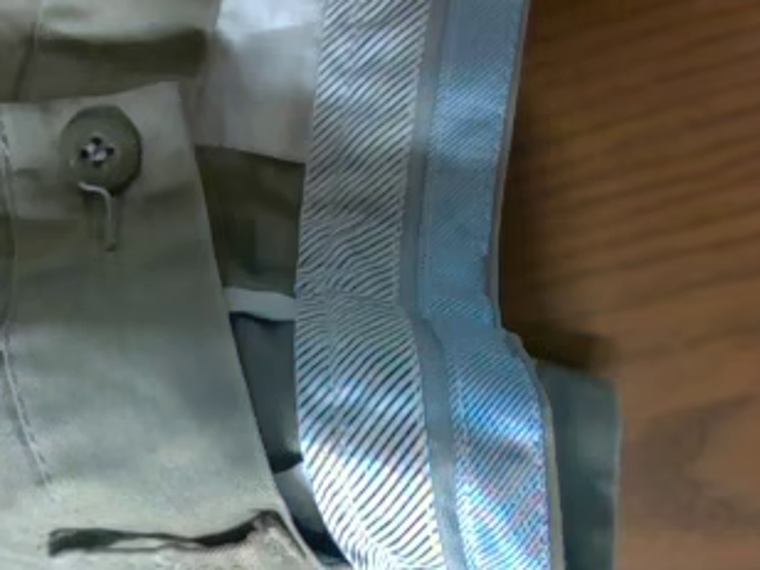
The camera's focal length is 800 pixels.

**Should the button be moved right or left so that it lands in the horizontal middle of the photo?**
Right.

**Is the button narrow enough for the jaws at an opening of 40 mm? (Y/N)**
Y.

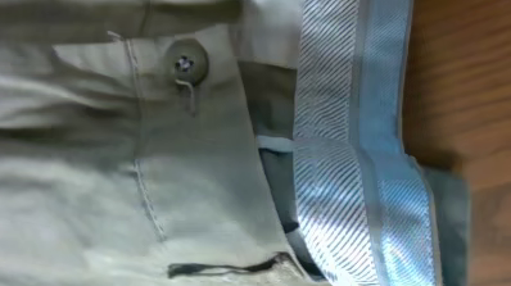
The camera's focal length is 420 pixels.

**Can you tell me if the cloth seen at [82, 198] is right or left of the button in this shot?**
Left.

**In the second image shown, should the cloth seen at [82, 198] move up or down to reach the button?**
Up.

